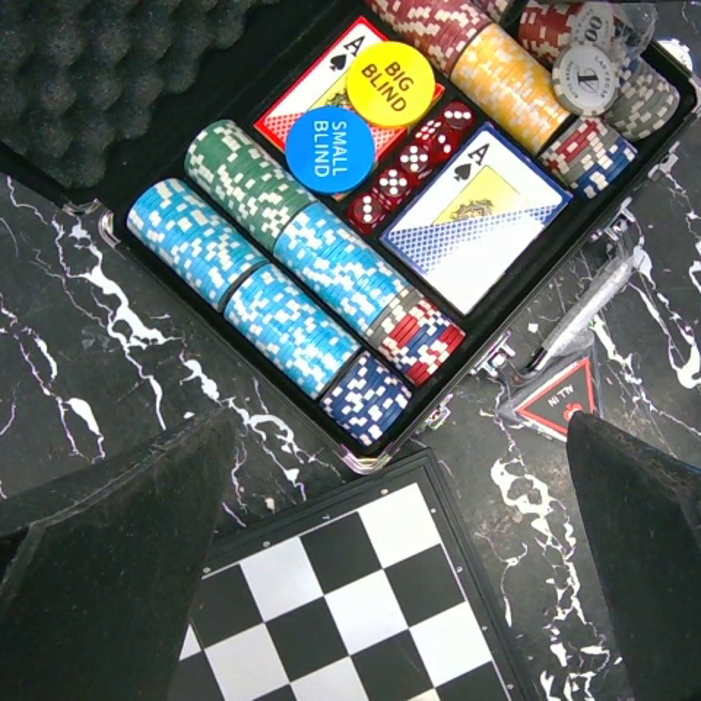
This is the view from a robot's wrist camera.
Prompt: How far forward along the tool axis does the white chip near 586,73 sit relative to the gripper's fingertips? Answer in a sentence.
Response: Ignoring sideways offset, the white chip near 586,73 is ahead of the fingertips along the gripper's pointing direction by 9.1 in.

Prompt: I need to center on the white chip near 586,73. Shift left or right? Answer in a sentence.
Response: Measured against the claw, the white chip near 586,73 lies right.

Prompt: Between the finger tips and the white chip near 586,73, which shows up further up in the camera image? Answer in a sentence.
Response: The white chip near 586,73 is further up in the camera image.

